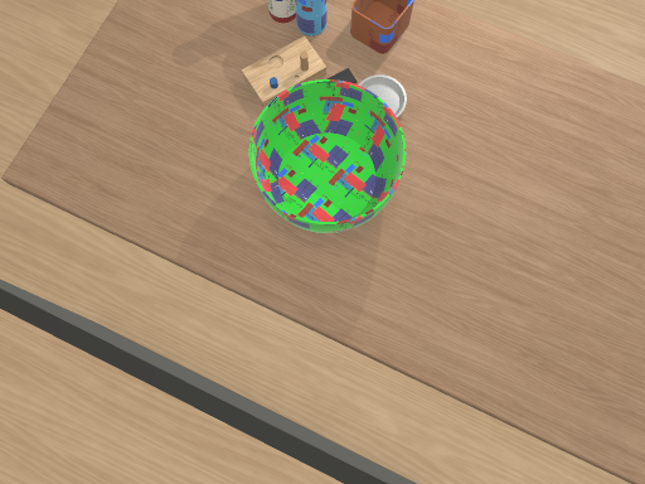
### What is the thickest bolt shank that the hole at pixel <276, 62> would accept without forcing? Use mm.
24

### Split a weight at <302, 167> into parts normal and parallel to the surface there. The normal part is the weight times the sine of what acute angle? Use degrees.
90

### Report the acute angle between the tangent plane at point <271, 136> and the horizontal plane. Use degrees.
72

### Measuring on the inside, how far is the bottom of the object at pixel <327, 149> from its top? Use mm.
111

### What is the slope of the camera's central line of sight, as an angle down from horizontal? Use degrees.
74

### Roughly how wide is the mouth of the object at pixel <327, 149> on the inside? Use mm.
221

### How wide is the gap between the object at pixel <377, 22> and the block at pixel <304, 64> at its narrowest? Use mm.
77

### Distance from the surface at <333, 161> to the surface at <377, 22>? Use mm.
273

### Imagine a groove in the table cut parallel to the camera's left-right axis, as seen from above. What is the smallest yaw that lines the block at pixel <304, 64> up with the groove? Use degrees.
32

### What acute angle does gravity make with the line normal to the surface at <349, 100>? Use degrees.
82

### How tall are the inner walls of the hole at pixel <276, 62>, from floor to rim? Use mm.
5

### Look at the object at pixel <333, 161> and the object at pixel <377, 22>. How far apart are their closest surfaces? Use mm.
133

